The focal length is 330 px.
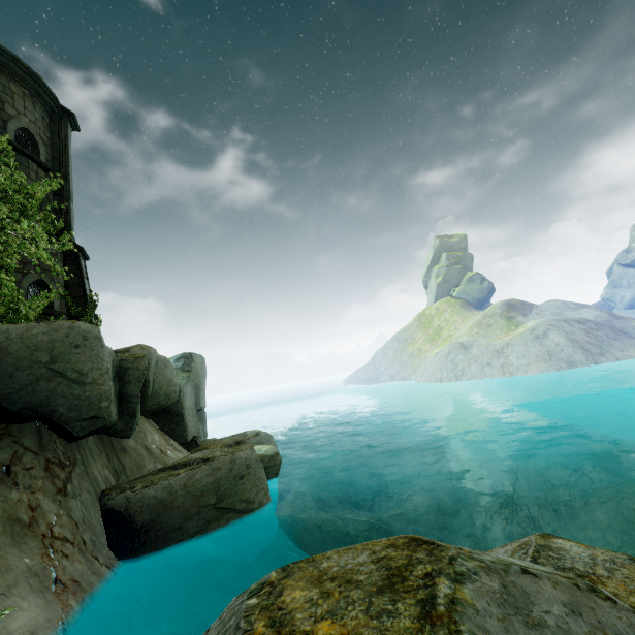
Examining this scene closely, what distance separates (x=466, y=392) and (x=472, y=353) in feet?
15.7

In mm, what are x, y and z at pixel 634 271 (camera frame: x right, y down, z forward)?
(49423, -7251, 51640)

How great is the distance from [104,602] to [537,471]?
21.9 meters

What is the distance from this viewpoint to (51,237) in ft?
35.4

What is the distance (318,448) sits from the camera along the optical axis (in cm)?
4106

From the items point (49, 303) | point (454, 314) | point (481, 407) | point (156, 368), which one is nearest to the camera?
point (49, 303)

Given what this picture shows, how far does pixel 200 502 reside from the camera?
300 inches

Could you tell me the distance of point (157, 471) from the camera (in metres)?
8.72

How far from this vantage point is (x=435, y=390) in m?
35.3

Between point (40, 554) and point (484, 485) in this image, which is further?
point (484, 485)

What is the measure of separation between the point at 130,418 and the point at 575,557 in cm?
985

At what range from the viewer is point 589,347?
28539 millimetres

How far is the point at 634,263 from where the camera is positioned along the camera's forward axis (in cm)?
5370

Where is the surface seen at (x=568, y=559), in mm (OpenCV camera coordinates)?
(2561, 2464, 3410)

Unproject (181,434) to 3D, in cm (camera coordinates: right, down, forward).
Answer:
(-568, 486, 1381)

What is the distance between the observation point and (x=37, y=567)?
5683 mm

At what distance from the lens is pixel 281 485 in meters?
36.6

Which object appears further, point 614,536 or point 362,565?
point 614,536

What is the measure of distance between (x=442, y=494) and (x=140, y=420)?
66.4ft

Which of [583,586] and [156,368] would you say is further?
[156,368]

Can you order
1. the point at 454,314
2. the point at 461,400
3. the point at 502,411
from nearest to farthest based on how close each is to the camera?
the point at 502,411 → the point at 461,400 → the point at 454,314

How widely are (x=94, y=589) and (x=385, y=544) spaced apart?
23.0 feet

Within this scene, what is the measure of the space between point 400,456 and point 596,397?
49.4 ft
